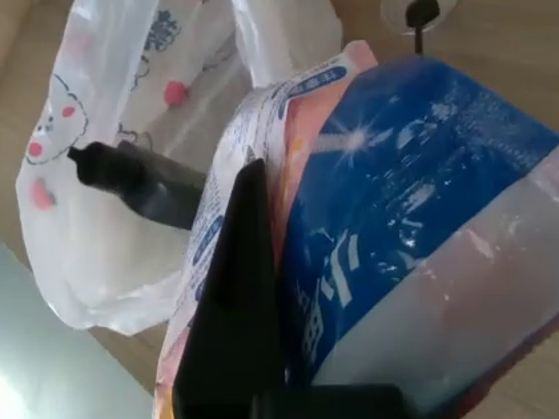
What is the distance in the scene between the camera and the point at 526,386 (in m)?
0.26

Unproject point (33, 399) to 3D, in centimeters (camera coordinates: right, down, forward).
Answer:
(-91.8, 71.2, 154.5)

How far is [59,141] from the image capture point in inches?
13.75

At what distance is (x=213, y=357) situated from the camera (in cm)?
7.2

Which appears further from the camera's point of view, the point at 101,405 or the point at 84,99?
the point at 101,405

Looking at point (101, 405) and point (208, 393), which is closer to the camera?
point (208, 393)

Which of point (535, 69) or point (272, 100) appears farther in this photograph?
point (535, 69)

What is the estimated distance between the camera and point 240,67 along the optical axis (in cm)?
39.8

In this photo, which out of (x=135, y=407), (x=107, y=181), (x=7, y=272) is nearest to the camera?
(x=107, y=181)

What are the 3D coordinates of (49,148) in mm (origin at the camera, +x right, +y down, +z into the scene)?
(-194, -52, 348)

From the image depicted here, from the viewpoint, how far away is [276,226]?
9.5cm

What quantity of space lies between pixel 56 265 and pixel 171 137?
0.16 meters

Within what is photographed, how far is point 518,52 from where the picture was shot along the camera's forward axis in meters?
0.30

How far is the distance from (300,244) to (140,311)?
0.855 ft

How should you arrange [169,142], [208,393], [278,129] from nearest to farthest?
[208,393] < [278,129] < [169,142]

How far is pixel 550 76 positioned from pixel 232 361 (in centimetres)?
30.5

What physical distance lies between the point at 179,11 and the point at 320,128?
1.184 feet

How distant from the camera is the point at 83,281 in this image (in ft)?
1.19

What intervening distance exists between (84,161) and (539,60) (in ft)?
1.01

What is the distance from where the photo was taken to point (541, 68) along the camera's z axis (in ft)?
0.96

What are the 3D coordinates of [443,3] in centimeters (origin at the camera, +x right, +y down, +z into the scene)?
(12.4, -15.7, 33.5)

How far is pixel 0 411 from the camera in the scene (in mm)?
1605

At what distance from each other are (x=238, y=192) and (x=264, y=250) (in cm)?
2.0
